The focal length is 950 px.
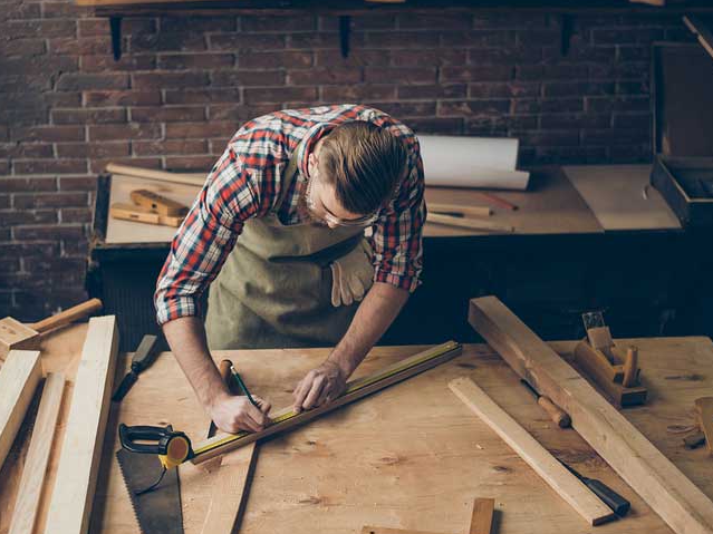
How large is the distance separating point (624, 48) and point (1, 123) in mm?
2512

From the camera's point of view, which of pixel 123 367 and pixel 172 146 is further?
pixel 172 146

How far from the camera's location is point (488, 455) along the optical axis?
6.79 ft

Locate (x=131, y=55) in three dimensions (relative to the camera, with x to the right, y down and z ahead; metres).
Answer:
(-0.88, -0.83, 3.69)

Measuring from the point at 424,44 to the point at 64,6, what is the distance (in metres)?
1.40

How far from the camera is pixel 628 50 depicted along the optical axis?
390cm

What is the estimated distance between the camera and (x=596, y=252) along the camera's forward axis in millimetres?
3488

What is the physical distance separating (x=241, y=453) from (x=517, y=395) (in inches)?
26.9

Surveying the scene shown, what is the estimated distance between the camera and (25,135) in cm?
376

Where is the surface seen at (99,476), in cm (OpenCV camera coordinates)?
(-54, 44, 197)

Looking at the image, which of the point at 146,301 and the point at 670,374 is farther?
the point at 146,301

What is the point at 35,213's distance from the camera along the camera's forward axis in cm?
391

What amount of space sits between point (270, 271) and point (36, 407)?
768mm

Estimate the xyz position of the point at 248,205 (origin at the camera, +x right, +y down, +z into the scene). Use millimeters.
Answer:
(-245, -139, 2145)

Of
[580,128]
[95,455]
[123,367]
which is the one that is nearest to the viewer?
[95,455]

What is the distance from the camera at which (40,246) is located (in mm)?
3977

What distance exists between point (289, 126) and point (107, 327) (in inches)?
27.3

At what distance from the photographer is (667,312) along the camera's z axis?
3.63 metres

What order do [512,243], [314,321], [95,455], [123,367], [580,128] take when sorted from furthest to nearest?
[580,128]
[512,243]
[314,321]
[123,367]
[95,455]

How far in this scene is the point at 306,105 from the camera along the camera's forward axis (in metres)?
3.85

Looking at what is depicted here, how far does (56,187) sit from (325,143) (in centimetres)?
222

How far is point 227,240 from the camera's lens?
85.4 inches

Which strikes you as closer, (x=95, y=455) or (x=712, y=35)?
(x=95, y=455)
